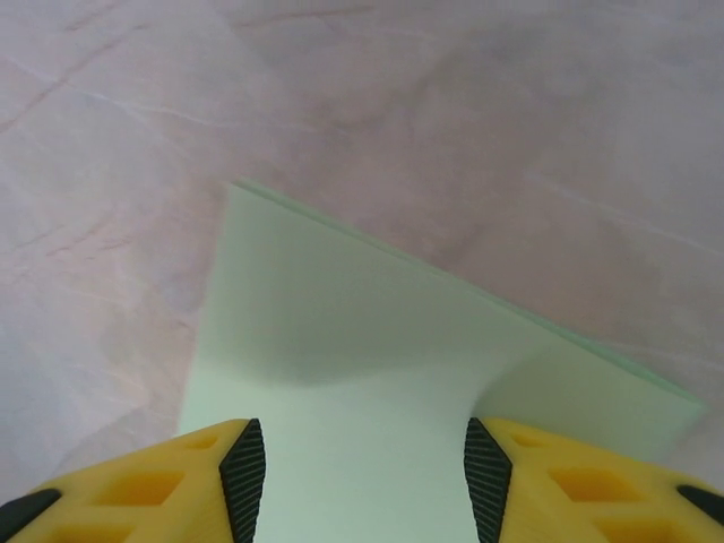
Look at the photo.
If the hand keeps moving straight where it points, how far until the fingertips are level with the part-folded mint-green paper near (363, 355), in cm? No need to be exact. 1
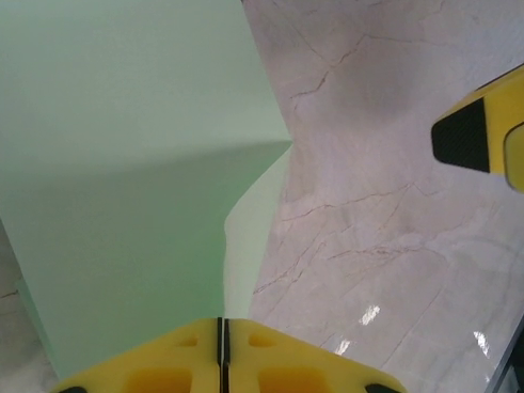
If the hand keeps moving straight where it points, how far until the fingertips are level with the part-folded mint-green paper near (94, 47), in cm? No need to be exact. 7
